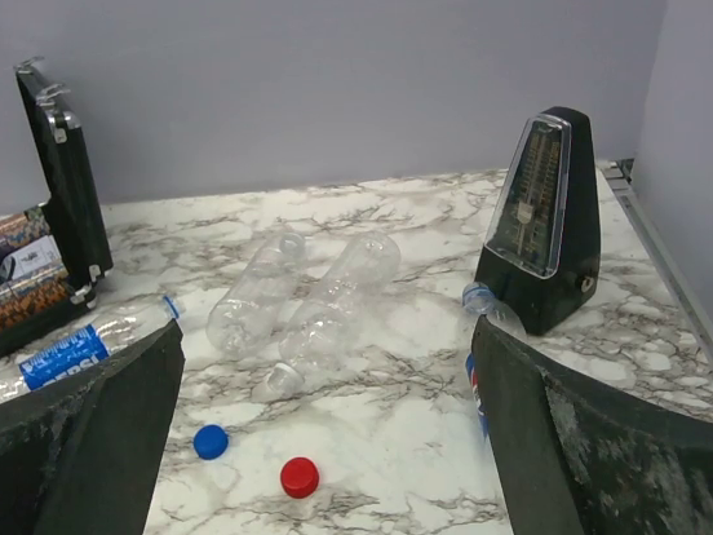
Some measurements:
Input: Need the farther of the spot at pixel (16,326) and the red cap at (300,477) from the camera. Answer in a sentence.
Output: The spot at pixel (16,326) is the more distant one.
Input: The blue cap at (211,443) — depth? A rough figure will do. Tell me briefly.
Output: Depth: 0.45m.
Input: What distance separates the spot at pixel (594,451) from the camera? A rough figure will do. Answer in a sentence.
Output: I'd say 0.08m.
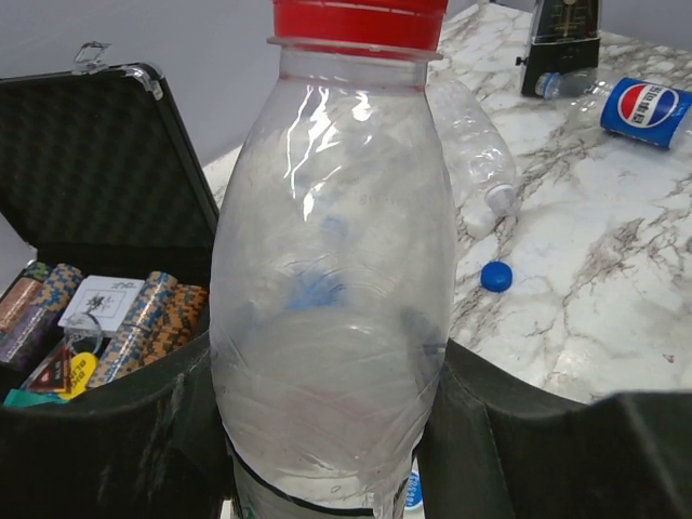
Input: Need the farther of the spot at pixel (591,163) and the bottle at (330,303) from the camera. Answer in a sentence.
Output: The spot at pixel (591,163) is the more distant one.
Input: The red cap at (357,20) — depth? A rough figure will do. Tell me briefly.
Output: Depth: 0.07m.
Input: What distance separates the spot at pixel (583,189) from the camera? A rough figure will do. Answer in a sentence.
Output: I'd say 0.47m.
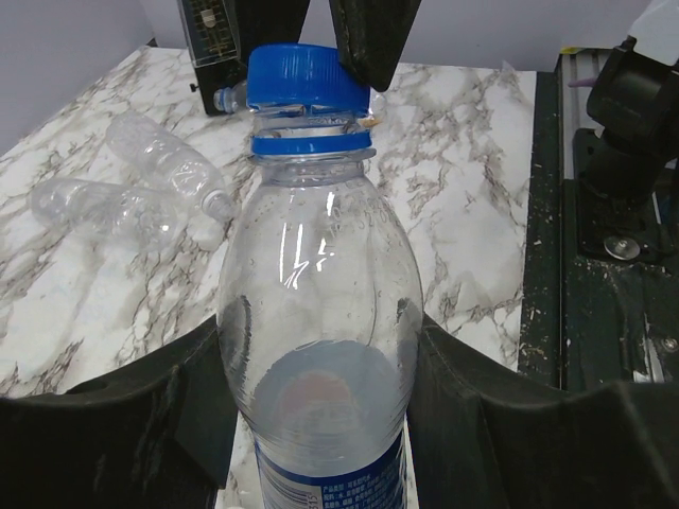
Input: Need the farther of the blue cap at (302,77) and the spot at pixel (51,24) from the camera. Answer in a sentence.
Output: The spot at pixel (51,24) is the more distant one.
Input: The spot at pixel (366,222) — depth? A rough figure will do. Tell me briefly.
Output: Depth: 0.10m.
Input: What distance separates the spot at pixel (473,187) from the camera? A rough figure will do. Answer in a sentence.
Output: I'd say 0.46m.
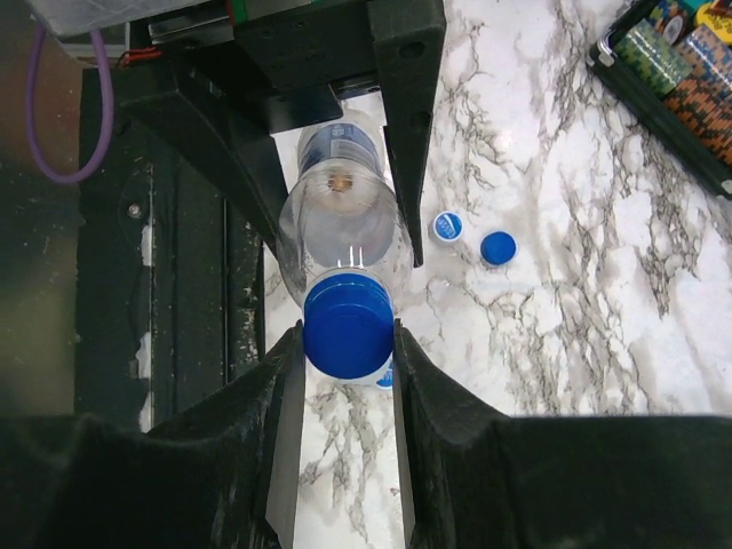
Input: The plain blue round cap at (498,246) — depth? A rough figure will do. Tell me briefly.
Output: Depth: 0.41m.
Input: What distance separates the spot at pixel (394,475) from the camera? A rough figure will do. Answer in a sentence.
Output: I'd say 0.39m.
